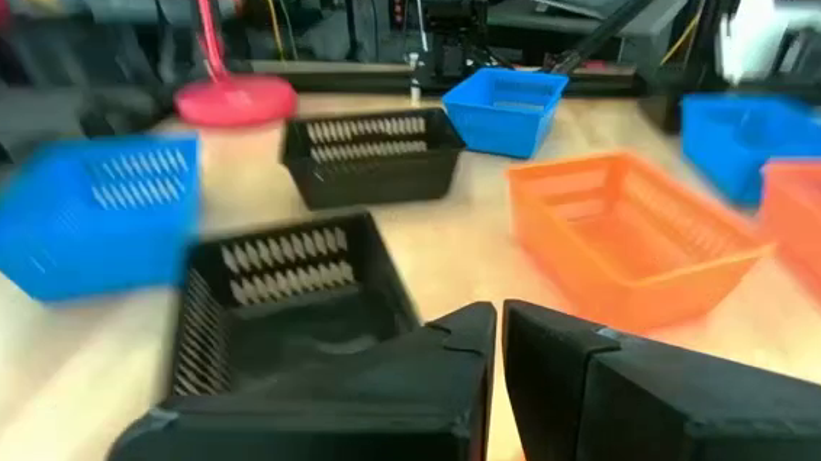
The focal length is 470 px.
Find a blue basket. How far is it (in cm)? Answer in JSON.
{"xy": [501, 121], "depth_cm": 49.6}
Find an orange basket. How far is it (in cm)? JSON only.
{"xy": [646, 252], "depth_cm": 37.4}
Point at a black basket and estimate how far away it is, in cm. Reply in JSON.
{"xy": [372, 158], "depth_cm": 39.9}
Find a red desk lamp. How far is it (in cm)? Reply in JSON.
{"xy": [234, 100], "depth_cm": 57.7}
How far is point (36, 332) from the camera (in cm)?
29.0
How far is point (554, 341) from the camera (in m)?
0.072
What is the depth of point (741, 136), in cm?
52.9
